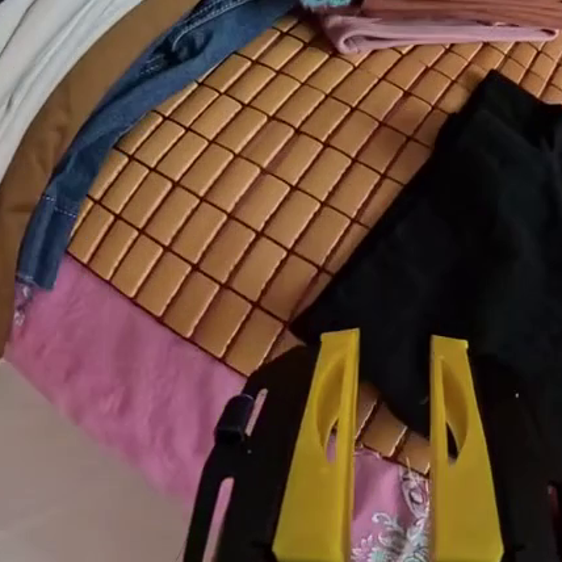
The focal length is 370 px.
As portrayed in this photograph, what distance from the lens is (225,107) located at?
0.34 metres

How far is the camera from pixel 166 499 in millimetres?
269

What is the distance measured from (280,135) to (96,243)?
7.14 inches

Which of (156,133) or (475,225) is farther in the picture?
(156,133)

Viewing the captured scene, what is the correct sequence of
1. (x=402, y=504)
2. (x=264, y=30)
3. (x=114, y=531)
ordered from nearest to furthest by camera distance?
(x=402, y=504)
(x=114, y=531)
(x=264, y=30)

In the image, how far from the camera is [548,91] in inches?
12.50

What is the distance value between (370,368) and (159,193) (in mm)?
226

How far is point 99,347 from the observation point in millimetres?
297

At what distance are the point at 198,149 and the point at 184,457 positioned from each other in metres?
0.25

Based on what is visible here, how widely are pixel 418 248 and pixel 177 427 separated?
0.23 metres

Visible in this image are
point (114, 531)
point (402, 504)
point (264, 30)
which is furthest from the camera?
point (264, 30)

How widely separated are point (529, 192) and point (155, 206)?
1.052 feet

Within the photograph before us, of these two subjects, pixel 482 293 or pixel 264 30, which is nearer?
pixel 482 293

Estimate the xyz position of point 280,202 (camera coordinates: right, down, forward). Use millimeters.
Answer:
(-2, -63, 304)

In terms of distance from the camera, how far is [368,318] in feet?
0.87

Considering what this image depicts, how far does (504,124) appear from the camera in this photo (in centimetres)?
29.2

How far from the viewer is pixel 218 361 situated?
278 mm

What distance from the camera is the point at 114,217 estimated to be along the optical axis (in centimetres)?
31.6

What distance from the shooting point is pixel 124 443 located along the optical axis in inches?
11.09

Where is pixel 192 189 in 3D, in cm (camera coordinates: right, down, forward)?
(-7.7, -7.6, 31.4)

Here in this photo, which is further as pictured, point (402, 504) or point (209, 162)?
point (209, 162)

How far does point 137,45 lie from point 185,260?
0.579 feet

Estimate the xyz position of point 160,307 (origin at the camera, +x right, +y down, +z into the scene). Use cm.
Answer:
(-9.5, 1.9, 29.2)
